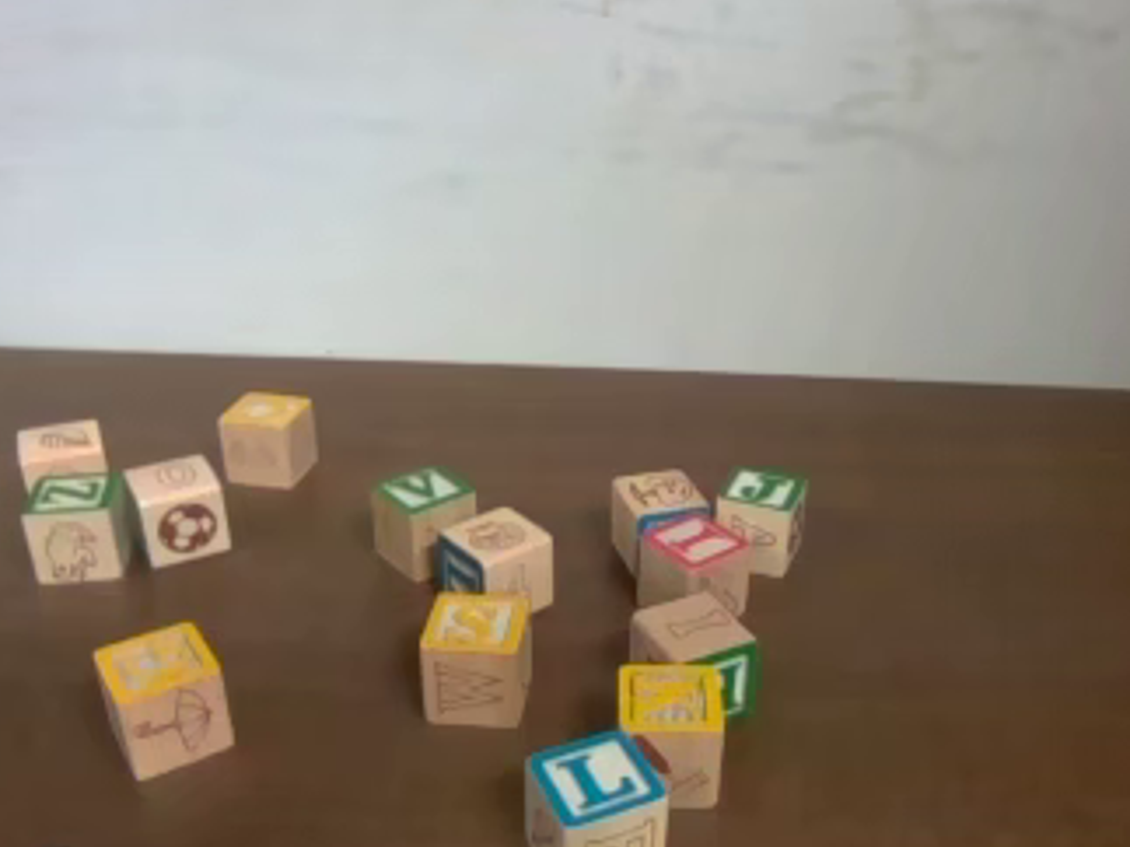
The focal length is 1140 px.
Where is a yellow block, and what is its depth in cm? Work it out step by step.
Position in the image: (666, 694)
Opposite edges: (620, 700), (722, 700)
Size in pixels = 722 - 620 = 102 px
Actual size ~ 3.0 cm
Depth = focal length * actual size / size in pixels = 1140 * 3.0 / 102 = 33.5 cm
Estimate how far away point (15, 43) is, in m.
0.541
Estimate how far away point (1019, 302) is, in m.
0.618
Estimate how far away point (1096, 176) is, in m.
0.586
